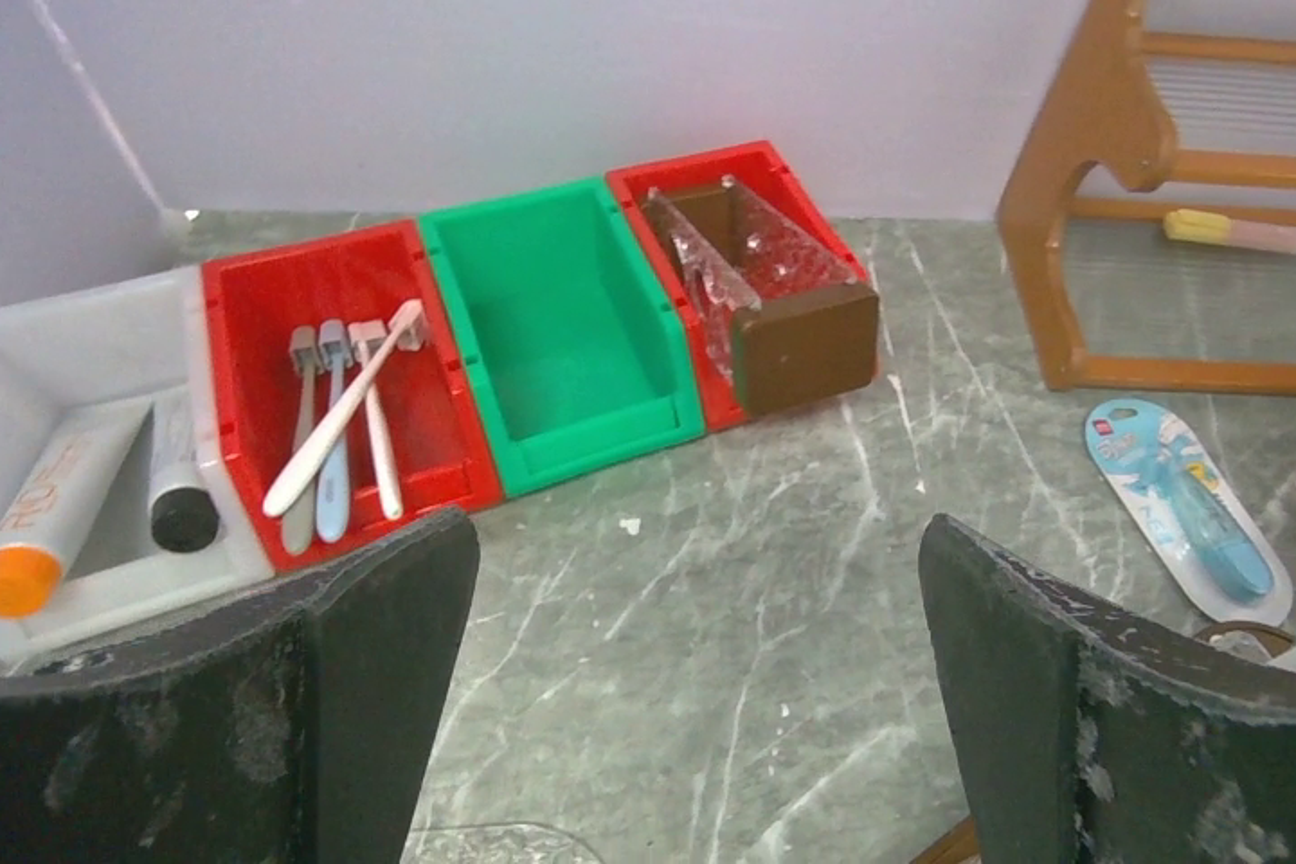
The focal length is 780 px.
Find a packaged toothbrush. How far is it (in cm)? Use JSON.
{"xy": [1160, 472], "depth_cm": 49.8}
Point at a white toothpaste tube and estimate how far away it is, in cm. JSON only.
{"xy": [36, 540], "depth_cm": 35.5}
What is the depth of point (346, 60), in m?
0.503
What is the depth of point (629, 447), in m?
0.445
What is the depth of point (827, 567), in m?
0.448
